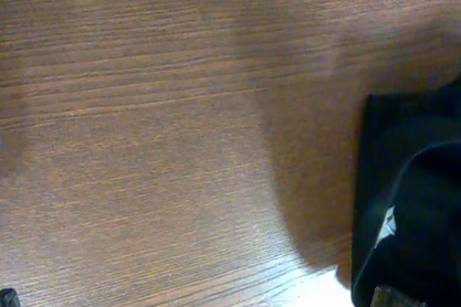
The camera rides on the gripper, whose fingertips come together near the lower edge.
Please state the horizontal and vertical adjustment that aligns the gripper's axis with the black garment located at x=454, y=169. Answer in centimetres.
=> 18.1 centimetres right, 3.2 centimetres down
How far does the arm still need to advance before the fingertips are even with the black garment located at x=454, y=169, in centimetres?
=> ~15.9 centimetres
